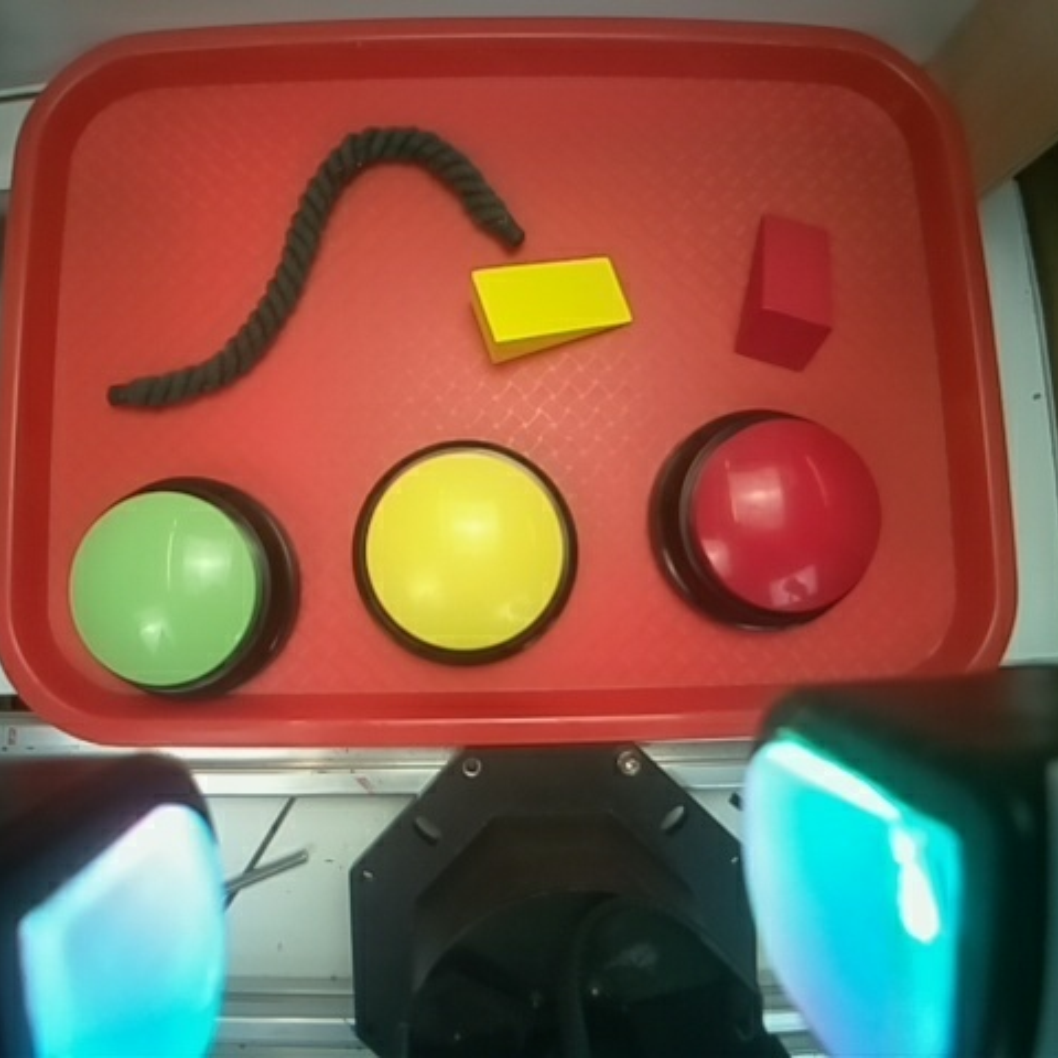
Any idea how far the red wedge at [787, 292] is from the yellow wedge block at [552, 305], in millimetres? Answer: roughly 93 millimetres
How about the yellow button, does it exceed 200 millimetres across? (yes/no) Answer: no
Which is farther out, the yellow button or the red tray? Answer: The red tray, I'd say.
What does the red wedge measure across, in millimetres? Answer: About 33 millimetres, judging by the image.
